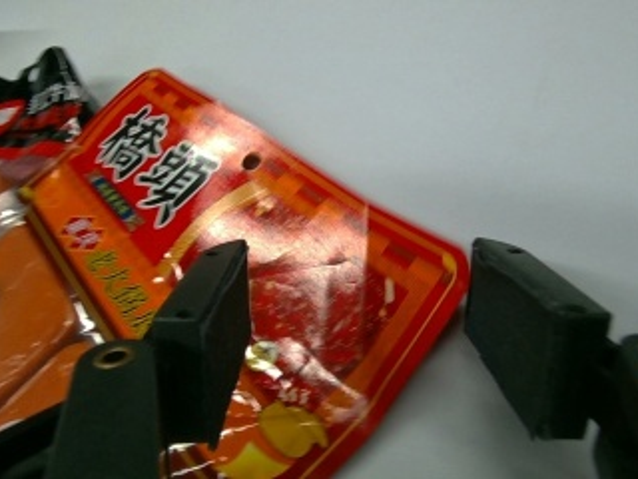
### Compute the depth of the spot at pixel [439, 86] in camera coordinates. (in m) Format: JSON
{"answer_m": 0.16}

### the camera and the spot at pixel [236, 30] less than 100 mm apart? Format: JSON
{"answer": false}

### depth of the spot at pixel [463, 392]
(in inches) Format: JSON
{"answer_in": 4}

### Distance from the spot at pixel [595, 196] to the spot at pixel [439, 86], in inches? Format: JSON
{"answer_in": 3}

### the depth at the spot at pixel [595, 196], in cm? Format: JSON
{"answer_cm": 12}

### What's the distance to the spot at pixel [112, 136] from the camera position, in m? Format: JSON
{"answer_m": 0.19}

